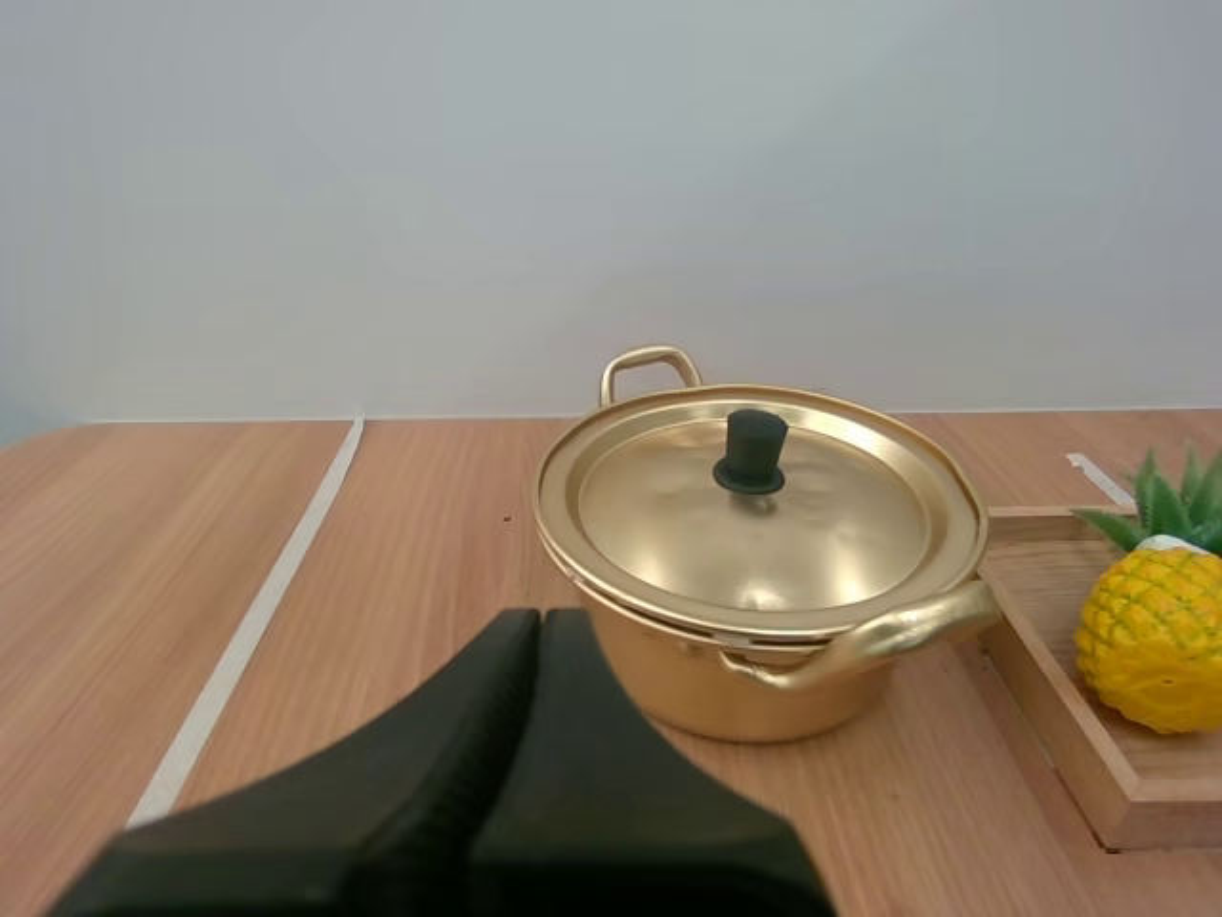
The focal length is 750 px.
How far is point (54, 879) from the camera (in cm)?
23.2
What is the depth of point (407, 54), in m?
0.388
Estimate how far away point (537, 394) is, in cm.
49.3
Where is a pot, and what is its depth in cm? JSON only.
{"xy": [760, 543], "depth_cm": 25.9}
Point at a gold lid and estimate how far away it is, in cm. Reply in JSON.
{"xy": [871, 526], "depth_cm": 26.8}
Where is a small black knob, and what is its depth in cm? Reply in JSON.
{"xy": [749, 469], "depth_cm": 27.8}
